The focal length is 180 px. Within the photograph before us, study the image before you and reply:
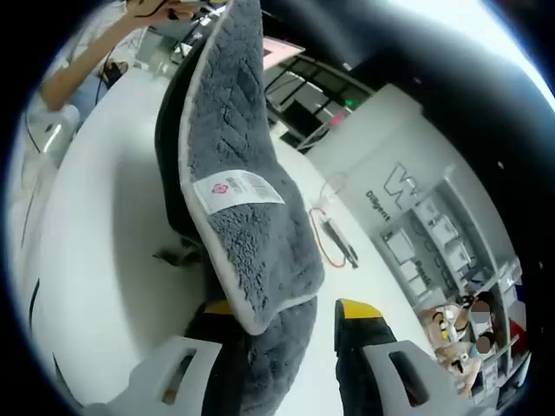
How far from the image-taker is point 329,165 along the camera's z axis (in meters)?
2.63

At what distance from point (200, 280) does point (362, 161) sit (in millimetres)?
2717

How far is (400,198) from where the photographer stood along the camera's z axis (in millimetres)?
2274

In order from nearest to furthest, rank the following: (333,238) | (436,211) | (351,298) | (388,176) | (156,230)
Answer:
1. (156,230)
2. (351,298)
3. (333,238)
4. (436,211)
5. (388,176)

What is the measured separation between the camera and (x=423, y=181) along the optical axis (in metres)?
2.08

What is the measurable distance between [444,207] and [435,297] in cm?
144.7

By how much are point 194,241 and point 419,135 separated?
9.942ft

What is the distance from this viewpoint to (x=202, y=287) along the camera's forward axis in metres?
0.15

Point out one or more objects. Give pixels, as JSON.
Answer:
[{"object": "white tabletop", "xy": [95, 260]}]

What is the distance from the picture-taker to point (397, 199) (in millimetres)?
2294

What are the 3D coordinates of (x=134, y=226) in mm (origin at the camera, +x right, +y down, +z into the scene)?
(-147, 11, 133)

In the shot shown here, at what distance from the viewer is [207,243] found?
7.5 cm

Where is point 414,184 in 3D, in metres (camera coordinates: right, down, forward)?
(1.826, -0.449, 2.149)

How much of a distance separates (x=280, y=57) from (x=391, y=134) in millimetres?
2426

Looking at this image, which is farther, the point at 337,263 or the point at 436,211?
the point at 436,211

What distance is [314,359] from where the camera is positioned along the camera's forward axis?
18.1cm

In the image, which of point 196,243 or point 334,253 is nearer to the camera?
point 196,243

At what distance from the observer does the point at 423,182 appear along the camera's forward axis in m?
2.08
